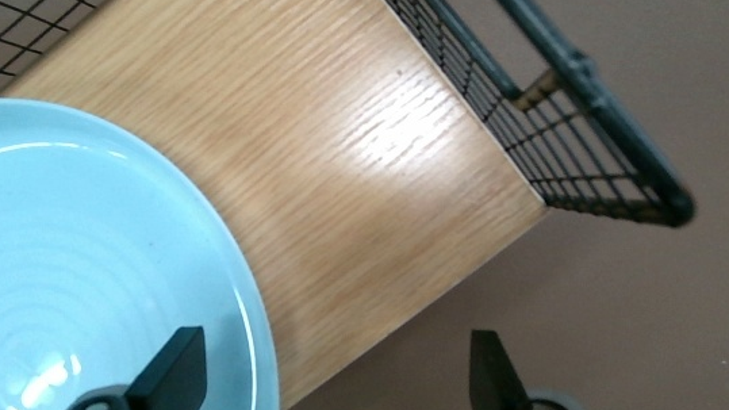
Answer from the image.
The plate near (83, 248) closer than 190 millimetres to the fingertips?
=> yes
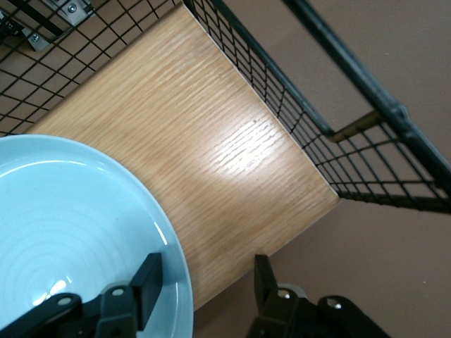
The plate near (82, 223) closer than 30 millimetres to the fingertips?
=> no
